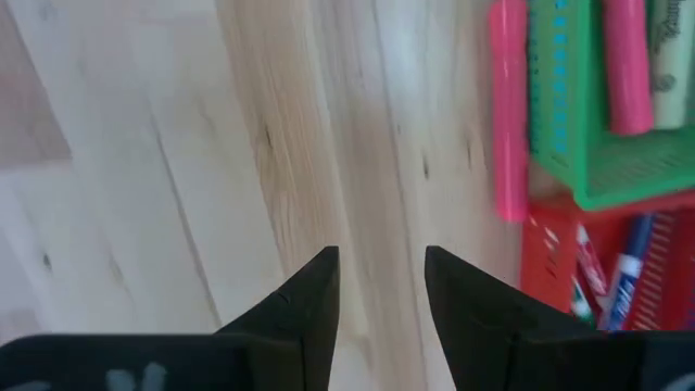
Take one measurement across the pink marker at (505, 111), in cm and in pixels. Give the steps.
True size ~ 1.7 cm
Endpoints: (493, 111), (526, 111)
Apparent size = 526 - 493 = 33 px
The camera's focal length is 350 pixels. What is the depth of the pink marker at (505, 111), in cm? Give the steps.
Depth = focal length * true size / apparent size = 350 * 1.7 / 33 = 18.0 cm
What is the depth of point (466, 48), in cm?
18.8
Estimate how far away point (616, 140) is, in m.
0.205
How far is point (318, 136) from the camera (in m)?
0.190
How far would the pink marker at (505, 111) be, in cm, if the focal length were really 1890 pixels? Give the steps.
Depth = focal length * true size / apparent size = 1890 * 1.7 / 33 = 97.4 cm
